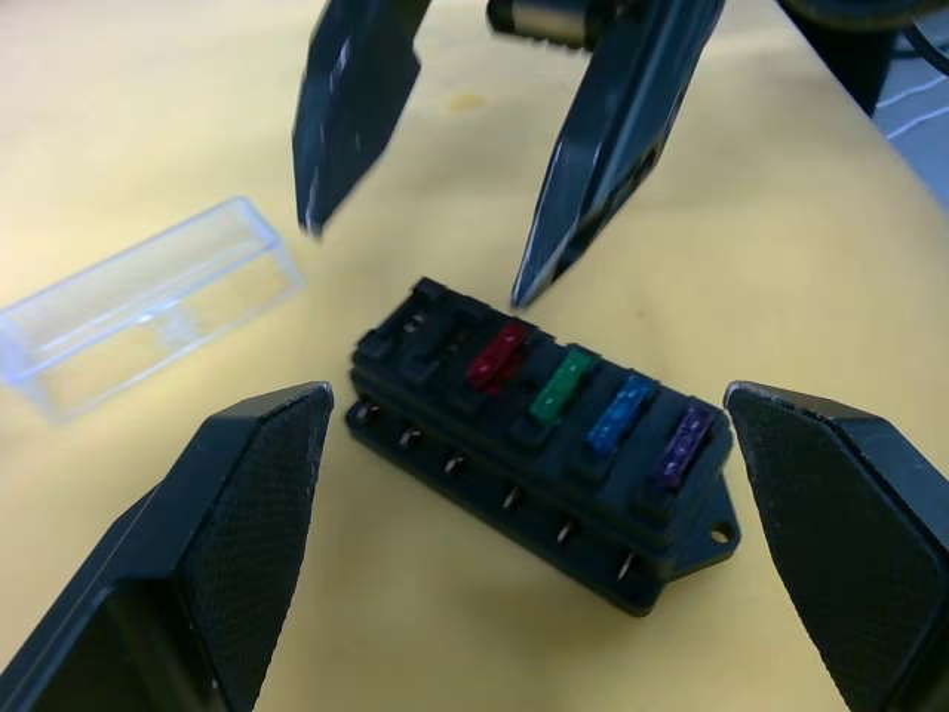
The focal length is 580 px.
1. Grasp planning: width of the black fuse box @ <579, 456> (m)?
It measures about 0.048 m.
